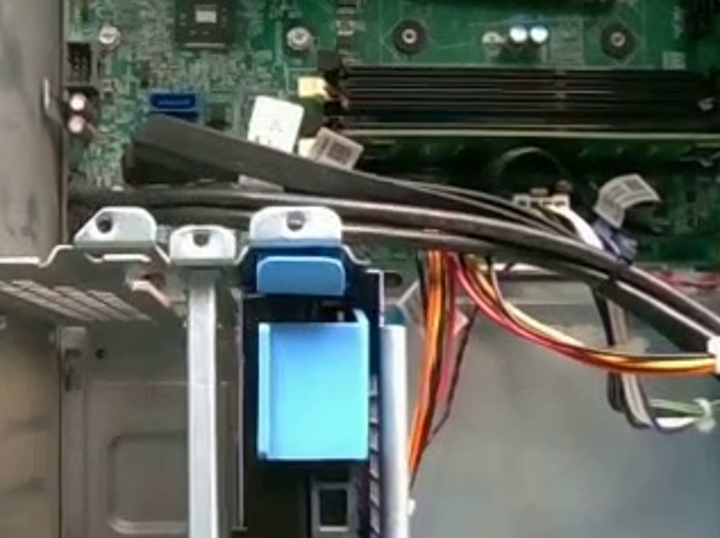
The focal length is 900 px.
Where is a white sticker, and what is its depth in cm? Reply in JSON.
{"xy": [625, 191], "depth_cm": 29.9}
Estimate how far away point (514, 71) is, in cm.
31.1
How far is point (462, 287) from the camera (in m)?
0.256
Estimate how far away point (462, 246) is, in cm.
24.9
